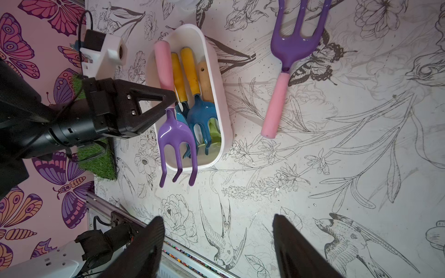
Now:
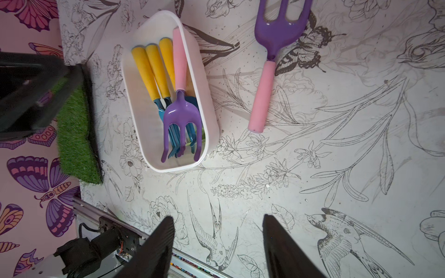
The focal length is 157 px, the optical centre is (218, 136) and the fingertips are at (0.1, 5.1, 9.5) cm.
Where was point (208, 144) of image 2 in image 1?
[223, 147]
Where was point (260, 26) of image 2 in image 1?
[276, 41]
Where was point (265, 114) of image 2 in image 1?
[277, 121]
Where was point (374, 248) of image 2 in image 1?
[380, 255]
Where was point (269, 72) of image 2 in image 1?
[283, 83]
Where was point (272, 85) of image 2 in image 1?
[285, 95]
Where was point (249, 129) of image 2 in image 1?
[262, 134]
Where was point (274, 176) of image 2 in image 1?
[284, 180]
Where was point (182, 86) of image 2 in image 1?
[201, 92]
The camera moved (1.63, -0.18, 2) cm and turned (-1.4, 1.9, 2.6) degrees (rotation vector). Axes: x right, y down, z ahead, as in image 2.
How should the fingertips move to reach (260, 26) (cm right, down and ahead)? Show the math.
Same point in image 1: (276, 41)
Lens distortion: small
With the camera's turn undone = (276, 41) rotated by (1.4, -1.9, -2.6) degrees = (267, 34)
Shift in y = 34 - 26 = 8 px, too small to triangulate
Estimated depth ~ 23.5 cm
Right of the camera ~ 6.3 cm
Down from the camera ~ -15.3 cm
From the fingertips = (right, down, depth) - fingertips = (6.3, -15.3, 23.5) - (0.1, 5.1, 9.5) = (6.2, -20.4, 14.0) cm
Between the fingers? no
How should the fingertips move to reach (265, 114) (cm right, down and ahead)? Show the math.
Same point in image 1: (277, 121)
Lens distortion: small
With the camera's turn undone = (277, 121) rotated by (1.4, -1.9, -2.6) degrees = (270, 115)
Shift in x = 270 - 265 = 5 px, too small to triangulate
Estimated depth ~ 24.1 cm
Right of the camera ~ 7.2 cm
Down from the camera ~ -3.2 cm
From the fingertips = (right, down, depth) - fingertips = (7.2, -3.2, 24.1) - (0.1, 5.1, 9.5) = (7.1, -8.3, 14.6) cm
Between the fingers? no
